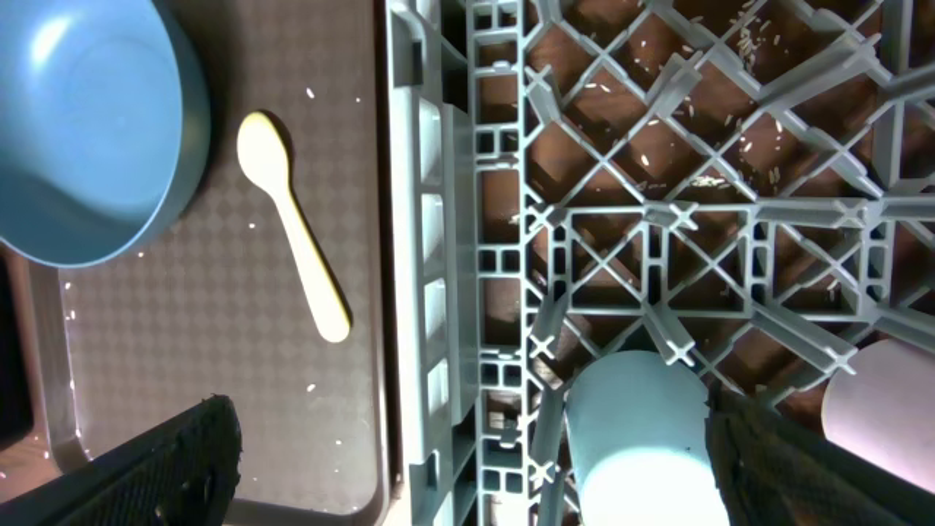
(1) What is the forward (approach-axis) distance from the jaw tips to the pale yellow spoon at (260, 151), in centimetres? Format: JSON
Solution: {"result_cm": 23.9}
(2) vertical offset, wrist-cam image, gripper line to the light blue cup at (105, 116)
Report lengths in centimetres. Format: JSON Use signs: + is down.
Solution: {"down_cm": -2.5}
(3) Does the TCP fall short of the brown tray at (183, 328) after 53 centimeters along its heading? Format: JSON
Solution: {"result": false}
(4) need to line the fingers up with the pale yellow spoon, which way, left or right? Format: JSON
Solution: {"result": "left"}
